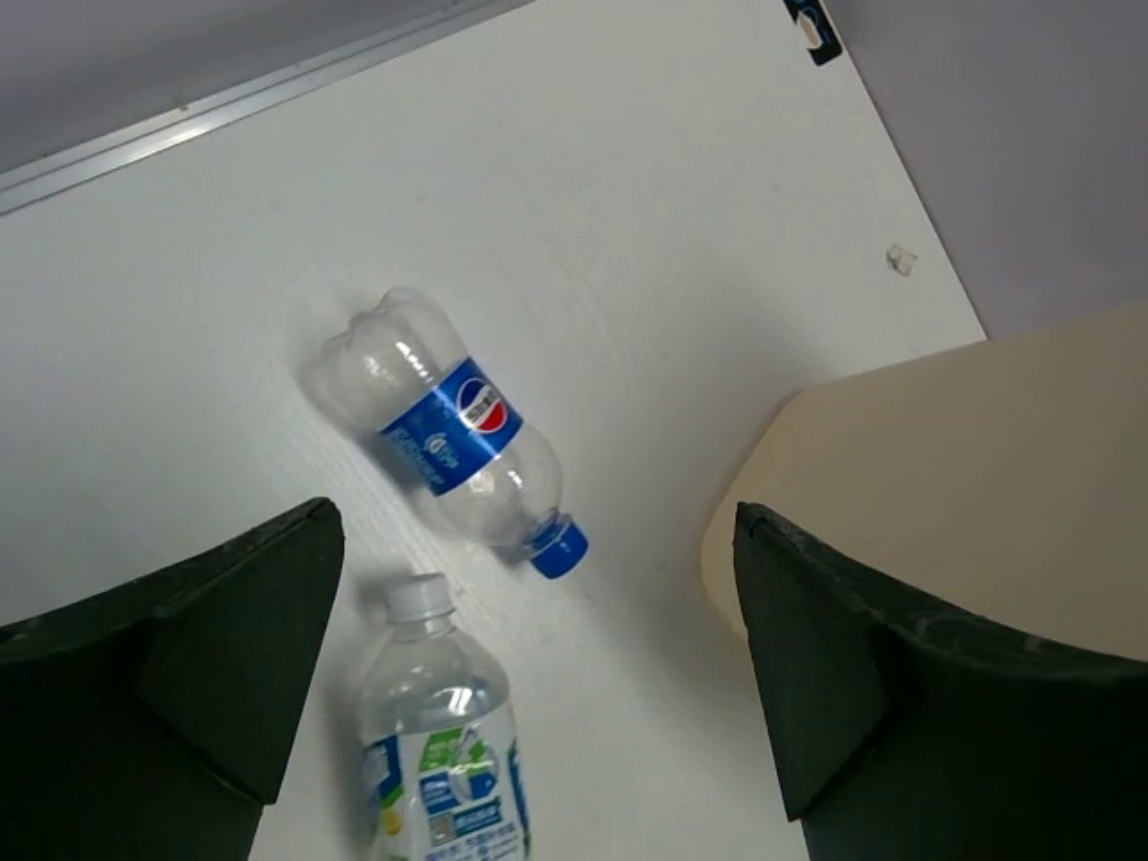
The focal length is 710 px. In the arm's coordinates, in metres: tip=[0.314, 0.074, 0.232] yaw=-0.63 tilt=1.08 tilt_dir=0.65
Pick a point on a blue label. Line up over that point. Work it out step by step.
Blue label: pixel (463, 422)
Spot straight below the gripper: (342, 522)
Error right in the picture: about 0.041 m
Error up in the picture: about 0.044 m
Picture right, in the arm's axes = (cos(yaw), sin(yaw)) = (cos(-0.63), sin(-0.63)) = (0.808, -0.589)
Picture up, in the arm's axes = (-sin(yaw), cos(yaw)) = (0.589, 0.808)
Move = error right * picture right + error up * picture up = 0.041 * (0.808, -0.589) + 0.044 * (0.589, 0.808) = (0.059, 0.011) m
New position = tip + move = (0.314, 0.074) + (0.059, 0.011) = (0.373, 0.085) m
Length of the move = sqrt(0.059^2 + 0.011^2) = 0.060 m
Lined up before the move (within 0.02 m)? 0.060 >= 0.02, so no
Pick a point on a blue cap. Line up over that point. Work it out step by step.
Blue cap: pixel (564, 551)
Spot straight below the gripper: (342, 522)
Error right in the picture: about 0.098 m
Error up in the picture: about -0.014 m
Picture right, in the arm's axes = (cos(yaw), sin(yaw)) = (cos(-0.63), sin(-0.63)) = (0.808, -0.589)
Picture up, in the arm's axes = (-sin(yaw), cos(yaw)) = (0.589, 0.808)
Move = error right * picture right + error up * picture up = 0.098 * (0.808, -0.589) + (-0.014) * (0.589, 0.808) = (0.071, -0.069) m
New position = tip + move = (0.314, 0.074) + (0.071, -0.069) = (0.385, 0.005) m
Length of the move = sqrt(0.071^2 + (-0.069)^2) = 0.099 m
Lined up before the move (within 0.02 m)? 0.099 >= 0.02, so no
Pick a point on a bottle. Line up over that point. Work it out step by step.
Bottle: pixel (436, 721)
Spot straight below the gripper: (342, 522)
Error right in the picture: about 0.030 m
Error up in the picture: about -0.083 m
Picture right, in the arm's axes = (cos(yaw), sin(yaw)) = (cos(-0.63), sin(-0.63)) = (0.808, -0.589)
Picture up, in the arm's axes = (-sin(yaw), cos(yaw)) = (0.589, 0.808)
Move = error right * picture right + error up * picture up = 0.030 * (0.808, -0.589) + (-0.083) * (0.589, 0.808) = (-0.025, -0.085) m
New position = tip + move = (0.314, 0.074) + (-0.025, -0.085) = (0.289, -0.011) m
Length of the move = sqrt((-0.025)^2 + (-0.085)^2) = 0.089 m
Lined up before the move (within 0.02 m)? 0.089 >= 0.02, so no
